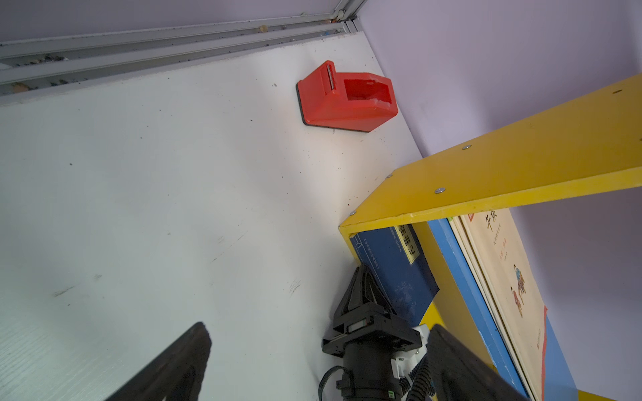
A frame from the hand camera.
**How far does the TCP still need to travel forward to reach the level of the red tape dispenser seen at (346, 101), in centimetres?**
roughly 26.9 centimetres

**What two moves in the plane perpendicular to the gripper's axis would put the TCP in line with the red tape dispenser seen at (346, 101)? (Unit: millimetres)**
right by 38 millimetres and up by 68 millimetres

